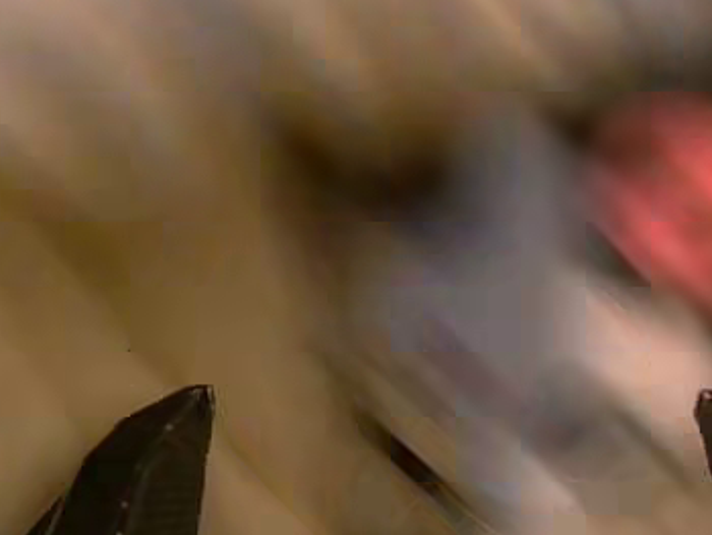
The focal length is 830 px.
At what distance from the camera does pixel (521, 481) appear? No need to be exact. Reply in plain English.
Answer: 14 cm from the camera.
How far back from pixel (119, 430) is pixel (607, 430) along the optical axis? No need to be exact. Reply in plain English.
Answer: 5 cm farther.
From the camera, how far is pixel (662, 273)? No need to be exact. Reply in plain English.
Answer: The depth is 15 cm.
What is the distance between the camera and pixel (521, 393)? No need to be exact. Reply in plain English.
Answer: Approximately 15 cm.
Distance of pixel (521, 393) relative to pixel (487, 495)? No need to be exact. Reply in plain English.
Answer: That's roughly 2 cm.
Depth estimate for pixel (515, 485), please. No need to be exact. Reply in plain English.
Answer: Pixel (515, 485) sits about 14 cm away.
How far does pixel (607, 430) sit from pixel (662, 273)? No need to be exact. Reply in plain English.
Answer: Around 3 cm, point to point.
